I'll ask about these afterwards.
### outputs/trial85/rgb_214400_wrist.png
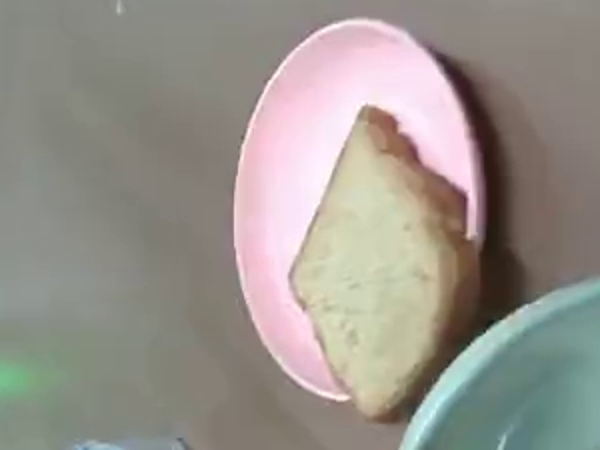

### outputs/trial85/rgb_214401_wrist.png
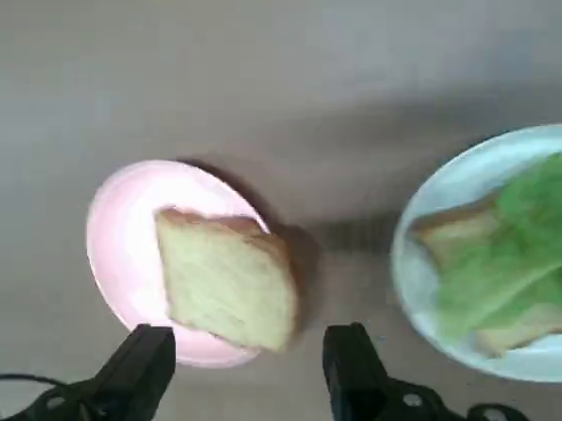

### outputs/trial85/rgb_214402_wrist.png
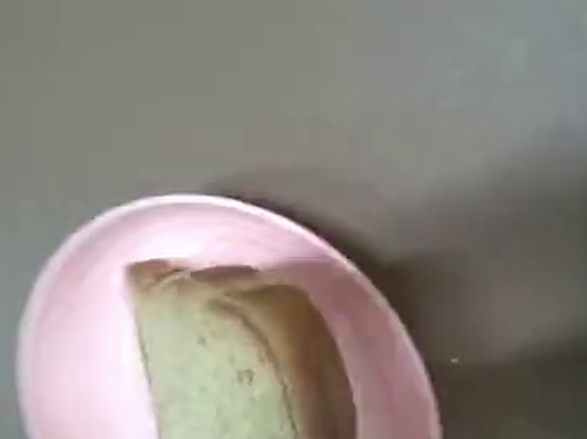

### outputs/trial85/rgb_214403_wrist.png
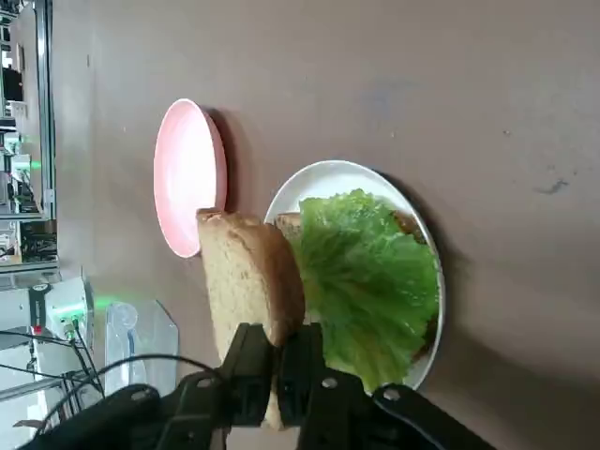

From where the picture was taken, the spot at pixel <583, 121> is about 0.17 m away.
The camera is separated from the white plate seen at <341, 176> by 0.27 m.
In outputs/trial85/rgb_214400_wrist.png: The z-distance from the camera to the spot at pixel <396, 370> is 0.35 m.
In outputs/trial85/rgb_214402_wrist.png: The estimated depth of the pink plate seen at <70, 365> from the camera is 0.30 m.
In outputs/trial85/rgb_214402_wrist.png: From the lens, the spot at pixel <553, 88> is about 0.22 m away.
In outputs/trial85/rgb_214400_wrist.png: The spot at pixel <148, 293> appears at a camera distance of 0.66 m.
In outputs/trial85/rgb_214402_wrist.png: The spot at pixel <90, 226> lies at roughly 0.27 m from the camera.
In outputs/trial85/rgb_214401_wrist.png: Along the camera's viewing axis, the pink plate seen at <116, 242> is 0.37 m out.
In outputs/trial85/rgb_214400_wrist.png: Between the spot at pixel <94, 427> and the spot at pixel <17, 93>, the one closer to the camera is the spot at pixel <94, 427>.
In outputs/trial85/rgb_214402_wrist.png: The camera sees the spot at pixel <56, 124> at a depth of 0.31 m.
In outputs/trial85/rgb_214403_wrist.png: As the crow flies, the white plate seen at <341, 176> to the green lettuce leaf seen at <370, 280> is 0.09 m.
